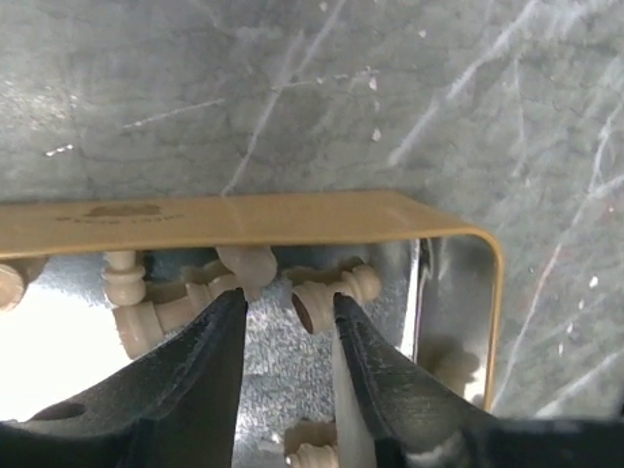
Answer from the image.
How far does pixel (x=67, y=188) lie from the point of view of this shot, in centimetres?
Approx. 16.5 centimetres
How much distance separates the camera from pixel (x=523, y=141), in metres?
Approx. 0.204 metres
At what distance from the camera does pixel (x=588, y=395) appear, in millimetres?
Approx. 242 millimetres
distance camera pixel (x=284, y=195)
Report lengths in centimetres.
Approx. 18.1 centimetres
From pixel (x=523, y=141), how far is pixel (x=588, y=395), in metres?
Approx. 0.115 metres
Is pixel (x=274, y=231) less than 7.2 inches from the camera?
Yes
